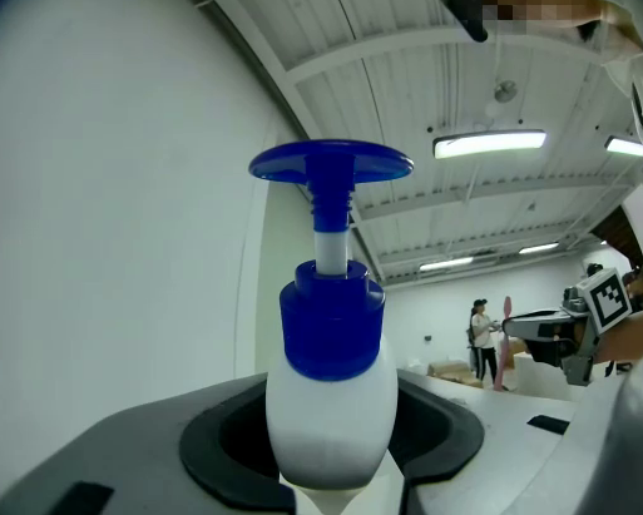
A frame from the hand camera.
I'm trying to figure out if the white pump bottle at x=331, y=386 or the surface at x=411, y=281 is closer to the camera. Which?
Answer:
white pump bottle at x=331, y=386
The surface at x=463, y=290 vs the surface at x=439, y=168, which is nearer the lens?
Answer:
surface at x=439, y=168
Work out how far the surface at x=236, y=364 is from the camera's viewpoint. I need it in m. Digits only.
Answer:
0.53
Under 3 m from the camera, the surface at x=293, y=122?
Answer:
Yes.
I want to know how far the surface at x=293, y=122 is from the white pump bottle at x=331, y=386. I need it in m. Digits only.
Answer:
1.95
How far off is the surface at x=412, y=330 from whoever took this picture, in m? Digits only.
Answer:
4.40
